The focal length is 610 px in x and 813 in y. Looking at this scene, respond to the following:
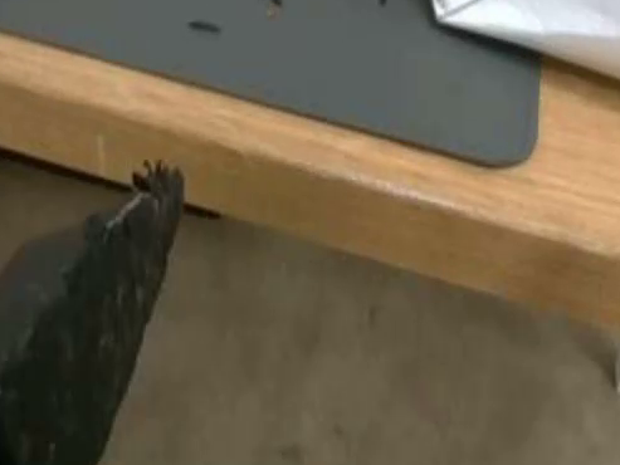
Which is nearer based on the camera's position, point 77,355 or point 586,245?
point 77,355

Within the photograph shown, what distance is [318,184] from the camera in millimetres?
180

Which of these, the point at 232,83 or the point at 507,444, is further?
the point at 507,444

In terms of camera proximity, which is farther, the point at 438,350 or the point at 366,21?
the point at 438,350

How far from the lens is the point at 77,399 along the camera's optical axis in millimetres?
93

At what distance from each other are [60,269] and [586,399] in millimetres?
1054

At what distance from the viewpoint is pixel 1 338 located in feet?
0.275

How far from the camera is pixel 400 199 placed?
0.565 ft

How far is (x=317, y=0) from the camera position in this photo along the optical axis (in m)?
0.232

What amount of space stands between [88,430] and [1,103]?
14.2 cm

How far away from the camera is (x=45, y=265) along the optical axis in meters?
0.096

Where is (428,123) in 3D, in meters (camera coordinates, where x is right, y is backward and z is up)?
(0.037, -0.185, 0.025)

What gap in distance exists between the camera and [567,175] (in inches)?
6.88

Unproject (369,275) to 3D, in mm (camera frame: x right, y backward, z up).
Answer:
(112, -1132, -60)

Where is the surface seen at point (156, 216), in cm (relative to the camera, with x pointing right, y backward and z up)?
(-2.8, -12.0, 0.2)

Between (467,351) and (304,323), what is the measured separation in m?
0.282

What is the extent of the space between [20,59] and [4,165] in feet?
3.887

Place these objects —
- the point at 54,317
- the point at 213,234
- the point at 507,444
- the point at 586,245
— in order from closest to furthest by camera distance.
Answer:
the point at 54,317
the point at 586,245
the point at 507,444
the point at 213,234

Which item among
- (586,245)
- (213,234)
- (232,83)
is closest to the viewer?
(586,245)

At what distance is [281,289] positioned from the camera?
1.106m

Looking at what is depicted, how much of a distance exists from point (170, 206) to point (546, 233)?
0.325ft

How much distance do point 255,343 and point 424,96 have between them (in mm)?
874

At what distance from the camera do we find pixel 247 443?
3.085 ft
